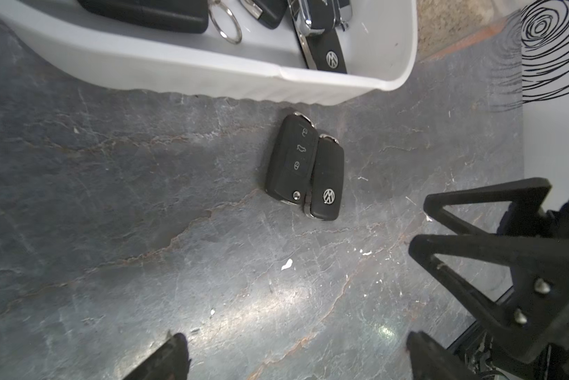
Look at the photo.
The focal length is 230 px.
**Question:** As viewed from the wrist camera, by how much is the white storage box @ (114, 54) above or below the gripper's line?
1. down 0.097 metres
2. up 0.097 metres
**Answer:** 2.

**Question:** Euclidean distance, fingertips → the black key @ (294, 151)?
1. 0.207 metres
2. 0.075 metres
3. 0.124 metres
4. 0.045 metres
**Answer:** 3.

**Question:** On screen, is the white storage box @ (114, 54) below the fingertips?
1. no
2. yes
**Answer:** 1.

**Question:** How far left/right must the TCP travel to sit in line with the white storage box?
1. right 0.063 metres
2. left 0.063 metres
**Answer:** 2.

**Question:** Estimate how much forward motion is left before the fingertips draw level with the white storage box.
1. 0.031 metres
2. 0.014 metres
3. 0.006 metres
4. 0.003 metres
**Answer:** 1.

